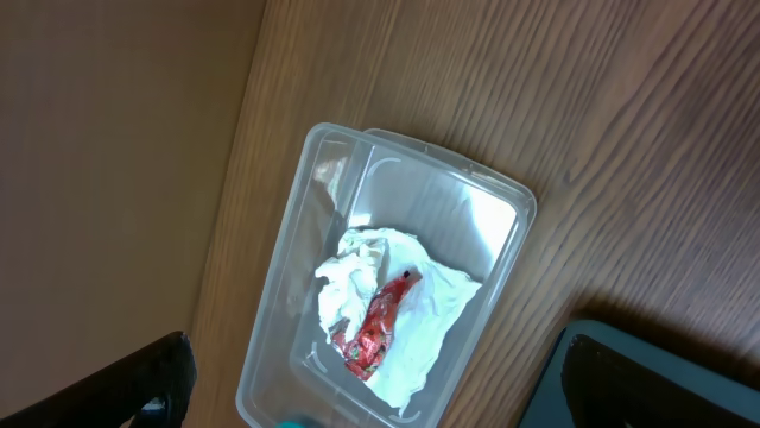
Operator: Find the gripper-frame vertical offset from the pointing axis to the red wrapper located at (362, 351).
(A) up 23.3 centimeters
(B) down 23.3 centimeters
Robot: B
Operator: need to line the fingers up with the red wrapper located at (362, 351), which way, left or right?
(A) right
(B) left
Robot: B
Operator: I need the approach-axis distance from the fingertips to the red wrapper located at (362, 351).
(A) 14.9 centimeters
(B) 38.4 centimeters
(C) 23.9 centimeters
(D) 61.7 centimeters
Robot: C
